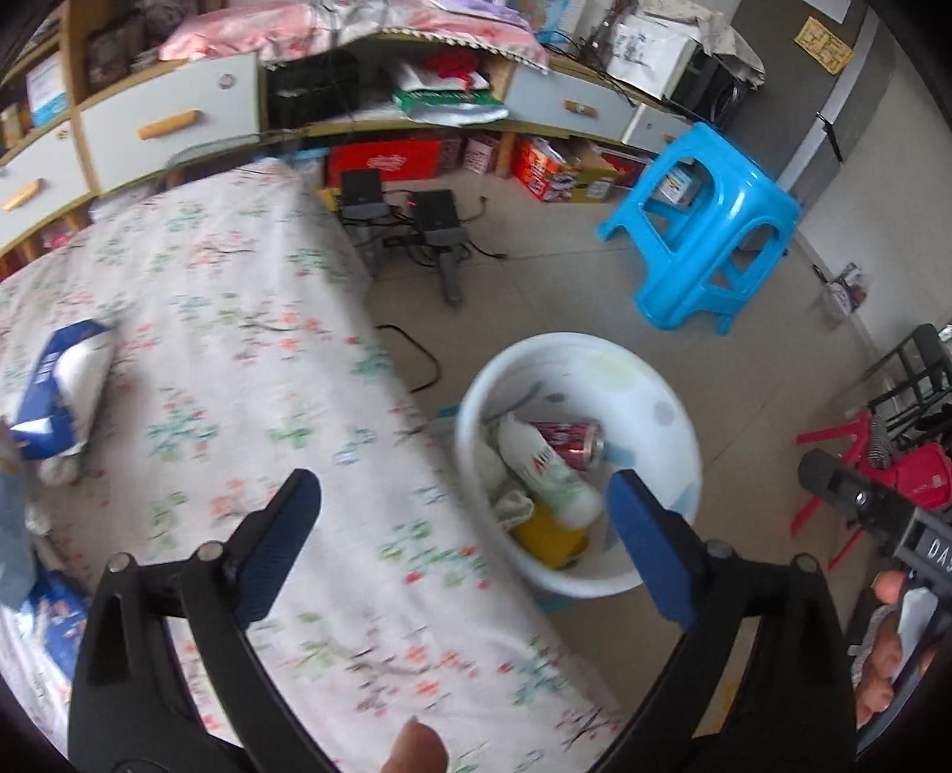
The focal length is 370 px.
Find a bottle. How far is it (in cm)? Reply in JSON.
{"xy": [530, 457], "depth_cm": 29.4}
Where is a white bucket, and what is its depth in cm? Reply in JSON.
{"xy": [553, 377], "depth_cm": 30.8}
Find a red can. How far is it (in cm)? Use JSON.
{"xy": [580, 441], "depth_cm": 31.1}
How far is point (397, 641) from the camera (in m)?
0.134
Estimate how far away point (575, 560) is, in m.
0.286
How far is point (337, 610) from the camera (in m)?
0.136
